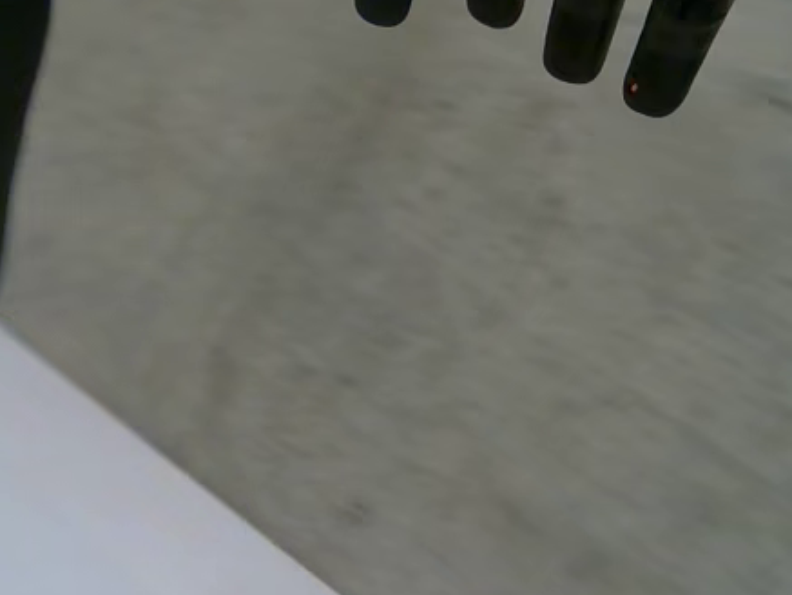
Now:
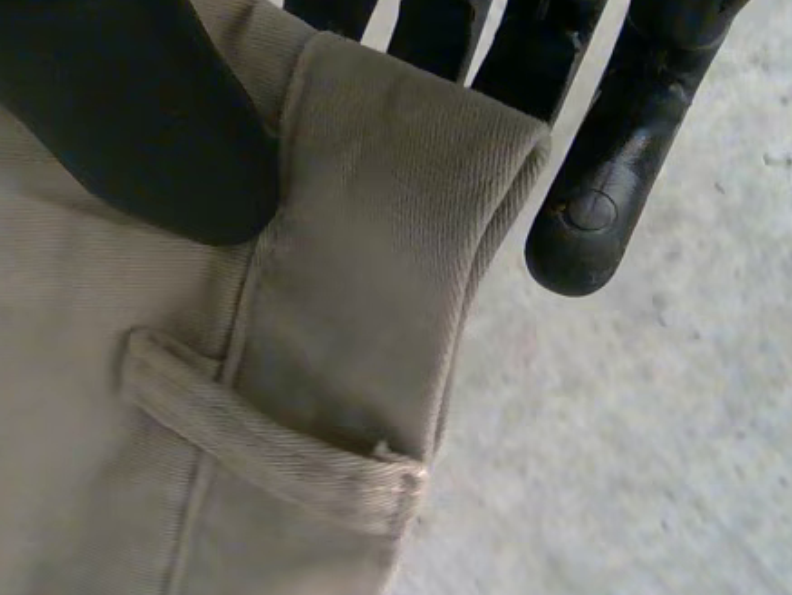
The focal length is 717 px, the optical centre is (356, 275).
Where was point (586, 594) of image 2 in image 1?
[561, 541]
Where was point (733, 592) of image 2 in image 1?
[712, 496]
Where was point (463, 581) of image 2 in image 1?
[428, 564]
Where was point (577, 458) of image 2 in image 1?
[516, 397]
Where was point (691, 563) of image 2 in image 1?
[662, 477]
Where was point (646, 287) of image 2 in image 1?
[543, 193]
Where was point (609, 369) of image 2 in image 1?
[527, 291]
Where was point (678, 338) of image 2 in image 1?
[590, 239]
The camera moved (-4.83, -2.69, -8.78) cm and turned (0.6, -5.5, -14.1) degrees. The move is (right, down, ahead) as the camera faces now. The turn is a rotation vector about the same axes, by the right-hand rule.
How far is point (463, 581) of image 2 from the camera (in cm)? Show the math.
Match in image 1: (428, 564)
Lens distortion: small
With the camera's turn undone = (428, 564) rotated by (-0.6, 5.5, 14.1) degrees = (423, 593)
Shift in x = 423 - 463 = -40 px
Pixels from centre = 423 - 356 = 67 px
Depth = (focal length · move right - pixels from centre · move ahead) / shift = (717 · (-4.83) - 67 · (-8.78)) / (-40) = (-3463.11 - (-588.26)) / (-40) = -2874.85 / (-40) = 71.9 cm
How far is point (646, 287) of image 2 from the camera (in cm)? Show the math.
Match in image 1: (543, 193)
Lens distortion: small
With the camera's turn undone = (543, 193) rotated by (-0.6, 5.5, 14.1) degrees = (632, 256)
Shift in y = 256 - 287 = -31 px
Pixels from centre = 256 - 275 = -19 px
Depth = (focal length · move down - pixels from centre · move ahead) / shift = (717 · (-2.69) - (-19) · (-8.78)) / (-31) = (-1928.73 - 166.82) / (-31) = -2095.55 / (-31) = 67.6 cm
